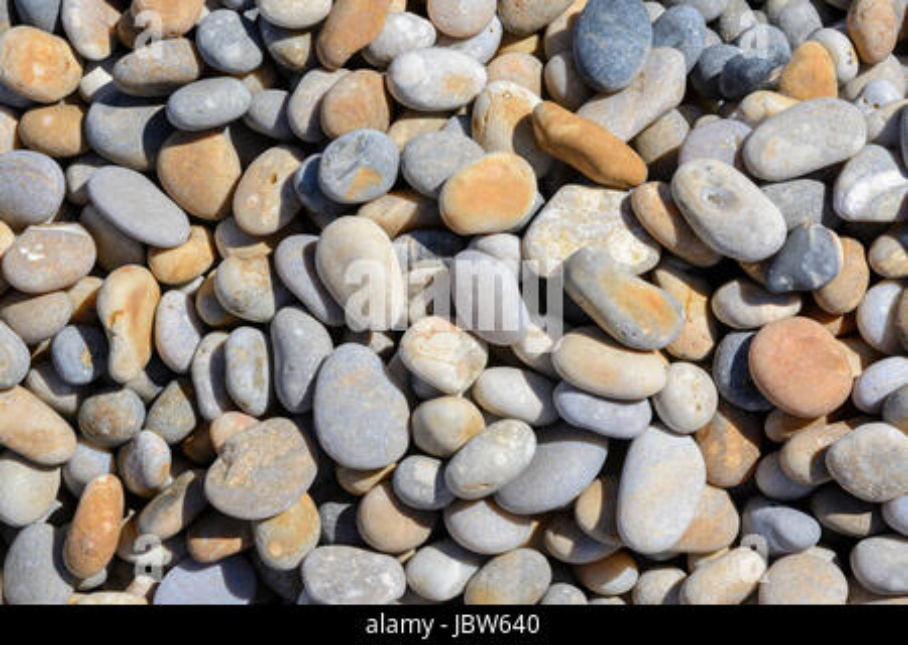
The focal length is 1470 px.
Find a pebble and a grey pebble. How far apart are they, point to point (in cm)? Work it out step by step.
Pebble: at (588, 230), depth ≈ 58.3 cm
Grey pebble: at (360, 410), depth ≈ 57.0 cm
Difference in the image plane ≈ 11.4 cm
Depth difference = 58.3 - 57.0 = 1.3 cm
Total distance = √(difference in the image plane² + depth difference²) = √(11.4² + 1.3²) = 11.5 cm
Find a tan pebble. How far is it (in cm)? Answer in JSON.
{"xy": [128, 319], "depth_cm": 59.6}
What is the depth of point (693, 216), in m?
0.567
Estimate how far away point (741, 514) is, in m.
0.589
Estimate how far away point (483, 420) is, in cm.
57.4
